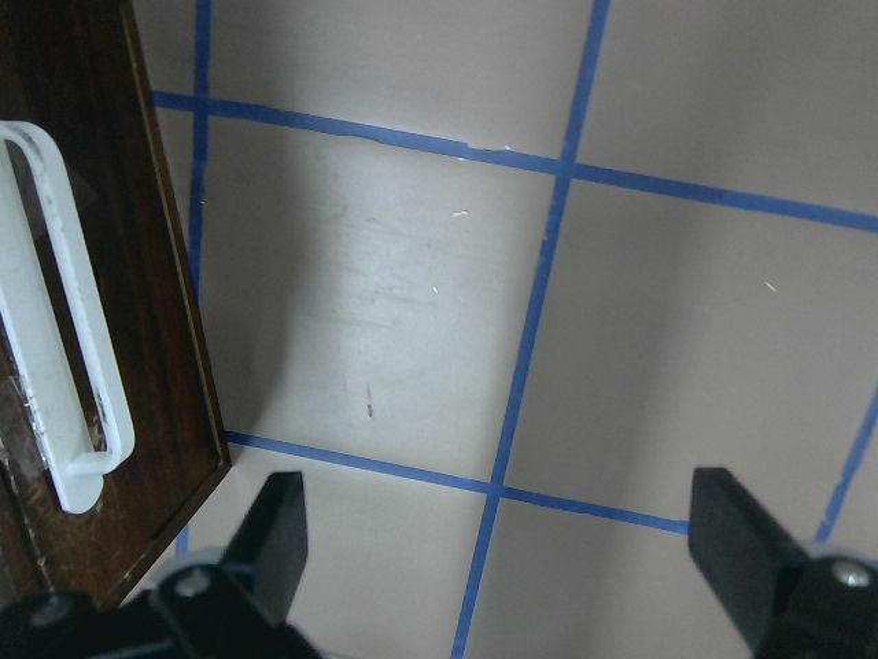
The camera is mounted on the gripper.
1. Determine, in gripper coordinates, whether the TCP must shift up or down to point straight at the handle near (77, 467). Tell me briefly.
You'd move down.
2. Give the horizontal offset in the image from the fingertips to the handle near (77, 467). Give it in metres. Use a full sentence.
The arm's lateral step to align the jaws with the handle near (77, 467) is 0.195 meters left.
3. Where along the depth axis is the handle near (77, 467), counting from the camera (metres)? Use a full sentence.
The handle near (77, 467) lies at roughly 0.310 meters from the camera.
